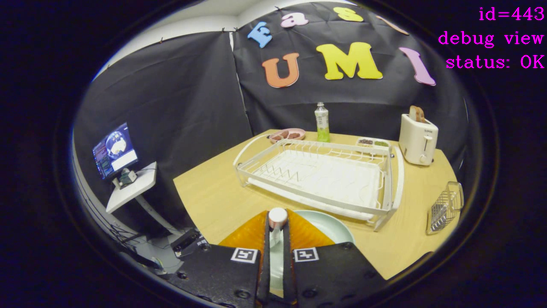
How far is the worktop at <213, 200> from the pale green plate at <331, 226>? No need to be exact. About 31 centimeters.
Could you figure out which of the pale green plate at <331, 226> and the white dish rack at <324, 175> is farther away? The white dish rack.
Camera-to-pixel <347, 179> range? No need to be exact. About 34 centimeters.
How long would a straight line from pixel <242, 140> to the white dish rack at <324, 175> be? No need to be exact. About 87 centimeters.
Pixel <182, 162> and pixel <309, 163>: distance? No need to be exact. About 83 centimeters.
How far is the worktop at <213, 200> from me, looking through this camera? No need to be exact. About 35 centimeters.
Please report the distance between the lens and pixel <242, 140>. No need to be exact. About 110 centimeters.
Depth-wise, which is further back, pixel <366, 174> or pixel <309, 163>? Pixel <309, 163>.
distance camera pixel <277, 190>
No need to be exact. About 32 centimeters.
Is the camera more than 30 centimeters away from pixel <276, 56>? Yes.
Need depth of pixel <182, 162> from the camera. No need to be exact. About 78 centimeters.
